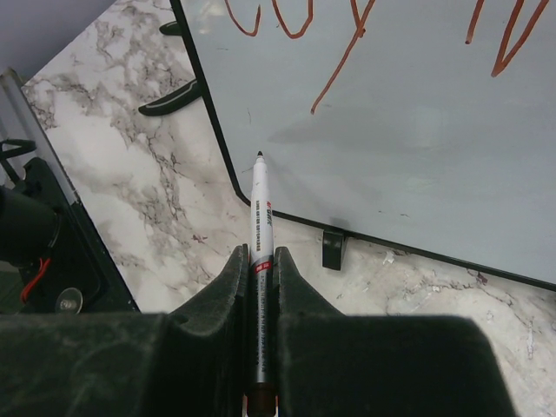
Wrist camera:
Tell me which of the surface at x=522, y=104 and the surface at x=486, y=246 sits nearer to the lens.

Looks like the surface at x=522, y=104.

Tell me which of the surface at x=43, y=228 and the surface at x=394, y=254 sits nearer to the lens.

Looks like the surface at x=394, y=254.

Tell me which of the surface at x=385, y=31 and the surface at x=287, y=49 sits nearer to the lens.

Looks like the surface at x=385, y=31.

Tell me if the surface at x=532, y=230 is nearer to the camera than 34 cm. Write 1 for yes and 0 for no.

1

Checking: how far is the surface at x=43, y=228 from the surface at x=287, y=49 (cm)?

Somewhere around 28.7 cm.

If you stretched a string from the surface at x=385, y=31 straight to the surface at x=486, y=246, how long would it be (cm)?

approx 12.6 cm

